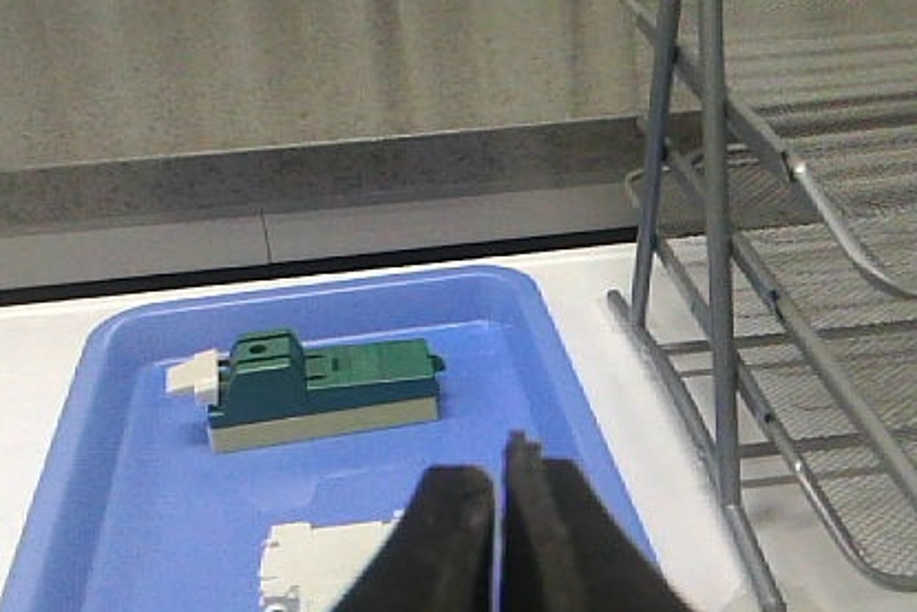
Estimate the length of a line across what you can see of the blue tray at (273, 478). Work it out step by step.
Physical span ≈ 28.2 cm
Edges: (8, 581), (569, 365)
Span in pixels = sqrt((569 - 8)^2 + (581 - 365)^2) = 601 px
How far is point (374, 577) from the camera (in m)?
0.093
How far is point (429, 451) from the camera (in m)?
0.560
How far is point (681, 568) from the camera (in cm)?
48.3
